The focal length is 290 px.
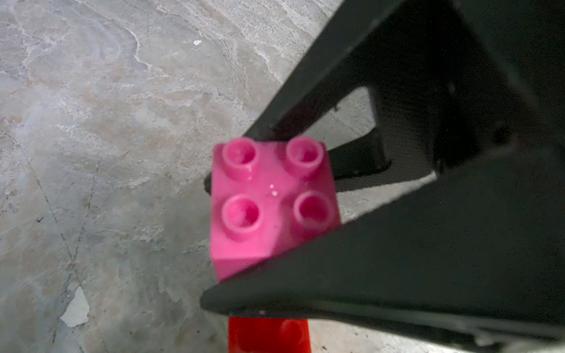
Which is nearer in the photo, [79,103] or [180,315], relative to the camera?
[180,315]

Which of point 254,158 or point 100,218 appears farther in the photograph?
point 100,218

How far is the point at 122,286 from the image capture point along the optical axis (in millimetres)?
162

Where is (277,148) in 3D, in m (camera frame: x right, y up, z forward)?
(-0.002, 0.007, 0.076)

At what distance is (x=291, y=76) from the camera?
7.6cm

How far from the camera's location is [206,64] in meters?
0.280

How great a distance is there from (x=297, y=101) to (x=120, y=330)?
0.508ft

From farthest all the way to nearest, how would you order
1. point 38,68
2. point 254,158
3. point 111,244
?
point 38,68
point 111,244
point 254,158

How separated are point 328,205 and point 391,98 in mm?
33

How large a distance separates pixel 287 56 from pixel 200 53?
85mm

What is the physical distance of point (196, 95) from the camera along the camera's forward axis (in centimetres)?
25.6

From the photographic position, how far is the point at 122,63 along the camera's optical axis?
0.271m

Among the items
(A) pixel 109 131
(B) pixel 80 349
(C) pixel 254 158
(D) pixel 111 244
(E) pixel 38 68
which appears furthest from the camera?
(E) pixel 38 68

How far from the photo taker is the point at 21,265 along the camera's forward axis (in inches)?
6.45

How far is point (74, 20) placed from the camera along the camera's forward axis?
0.301 m

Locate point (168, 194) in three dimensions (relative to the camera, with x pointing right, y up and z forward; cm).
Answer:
(-8.1, -1.3, 19.9)

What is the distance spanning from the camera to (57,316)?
150 mm

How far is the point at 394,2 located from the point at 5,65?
1.123 ft

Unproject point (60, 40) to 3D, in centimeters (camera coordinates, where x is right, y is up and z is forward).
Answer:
(-21.7, 12.3, 28.3)

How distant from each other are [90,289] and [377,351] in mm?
168

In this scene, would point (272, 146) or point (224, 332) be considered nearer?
point (272, 146)

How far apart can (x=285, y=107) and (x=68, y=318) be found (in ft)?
0.557

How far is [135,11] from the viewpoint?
0.318 metres
